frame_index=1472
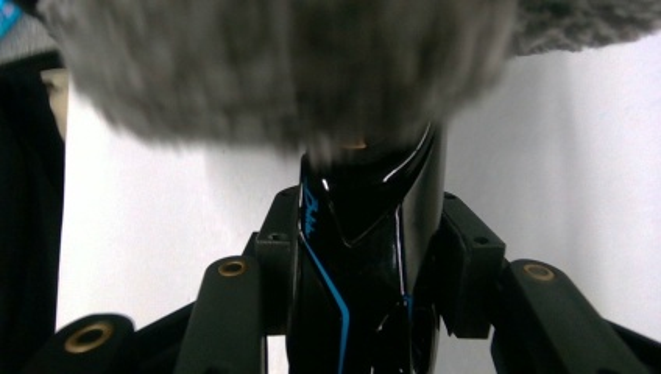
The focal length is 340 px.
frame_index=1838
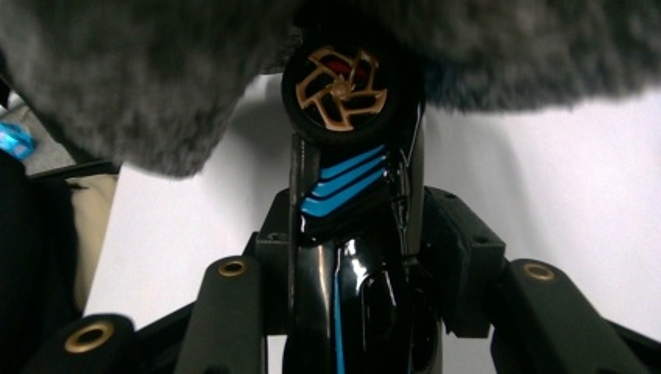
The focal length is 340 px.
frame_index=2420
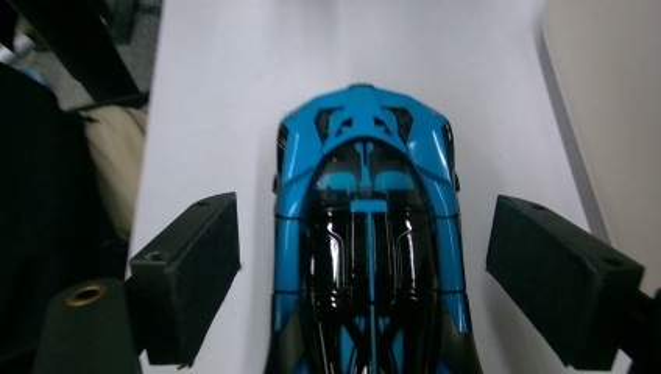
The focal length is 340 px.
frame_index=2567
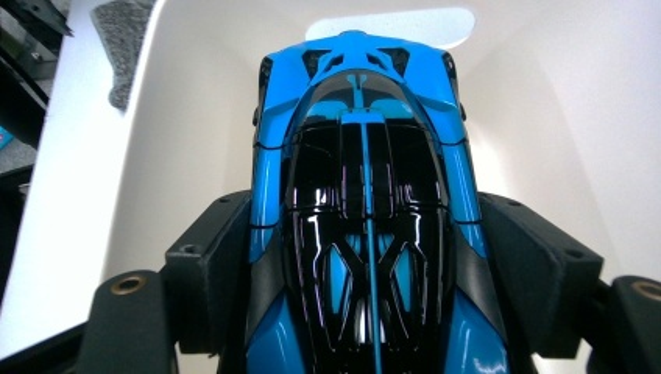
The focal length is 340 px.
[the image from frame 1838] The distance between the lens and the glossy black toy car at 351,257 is 6.9 cm.
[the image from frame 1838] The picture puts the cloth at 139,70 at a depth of 5.8 cm.
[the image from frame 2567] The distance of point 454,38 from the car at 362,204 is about 27.5 cm.
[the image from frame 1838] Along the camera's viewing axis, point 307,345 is 6.8 cm out.
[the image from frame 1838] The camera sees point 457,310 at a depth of 7.1 cm.
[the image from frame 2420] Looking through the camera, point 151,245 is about 6.8 cm away.
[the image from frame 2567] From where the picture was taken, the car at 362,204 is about 7.2 cm away.
